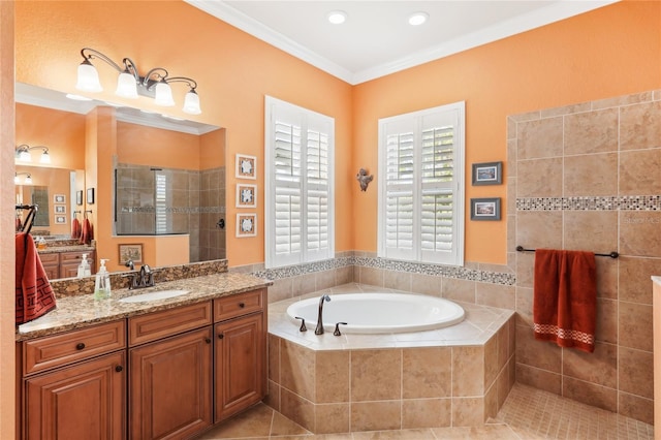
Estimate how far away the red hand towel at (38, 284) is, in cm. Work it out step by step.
Edge pixels: (23, 232), (22, 324)
Physical span ≈ 39.3 cm
Span in pixels = √((23 − 22)² + (324 − 232)²) = 92 px
Focal length ≈ 340 px
Depth = focal length × physical span / span in pixels = 340 × 39.3 / 92 = 145.2 cm
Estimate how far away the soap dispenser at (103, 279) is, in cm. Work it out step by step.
Edge pixels: (102, 258), (102, 299)
Physical span ≈ 23.7 cm
Span in pixels = 299 − 258 = 41 px
Depth = focal length × physical span / span in pixels = 340 × 23.7 / 41 = 196.5 cm
